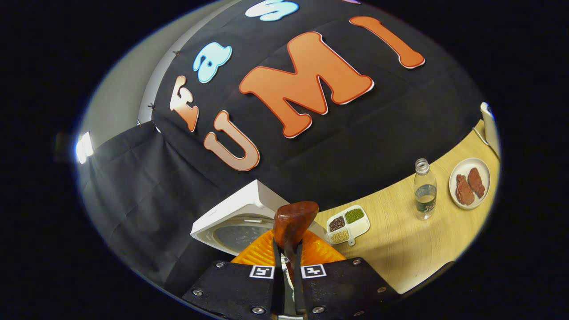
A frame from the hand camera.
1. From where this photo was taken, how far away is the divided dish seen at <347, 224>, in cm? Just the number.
44.1
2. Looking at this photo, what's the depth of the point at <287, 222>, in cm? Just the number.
8.6
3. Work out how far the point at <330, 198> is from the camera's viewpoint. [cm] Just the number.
60.3
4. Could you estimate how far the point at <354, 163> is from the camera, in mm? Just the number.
470
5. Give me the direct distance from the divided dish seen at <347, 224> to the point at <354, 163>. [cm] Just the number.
25.3
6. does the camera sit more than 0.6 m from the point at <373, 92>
No
